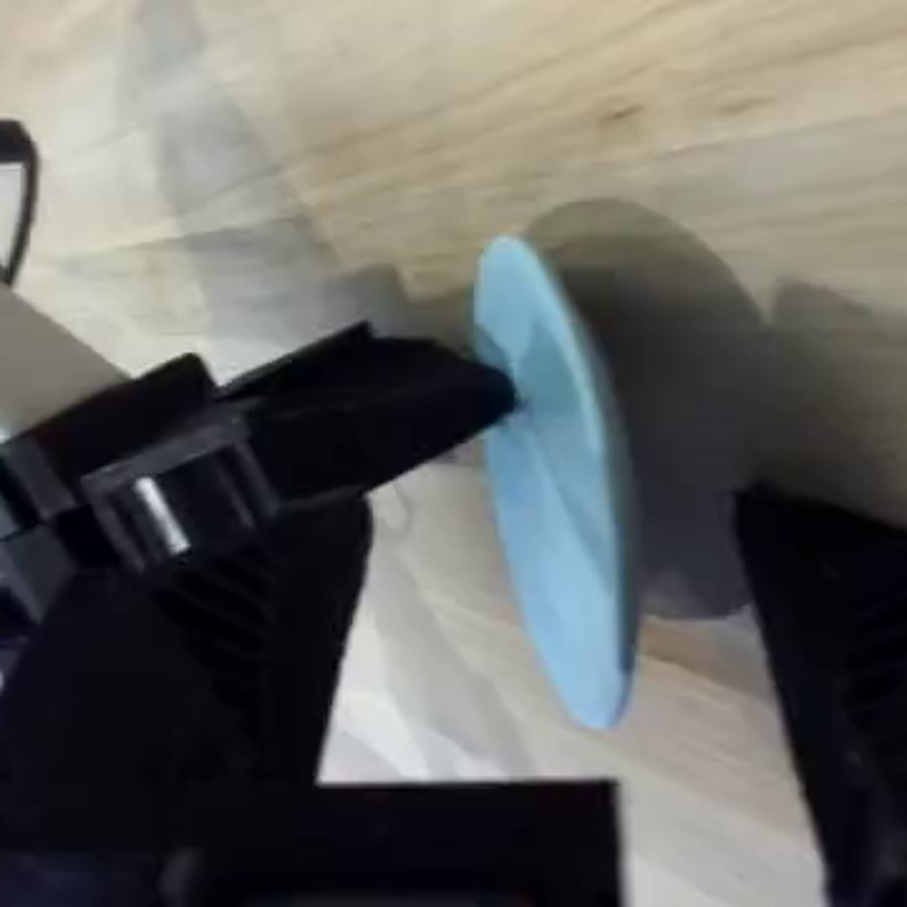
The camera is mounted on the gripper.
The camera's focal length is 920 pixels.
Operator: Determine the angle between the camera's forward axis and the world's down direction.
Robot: 61°
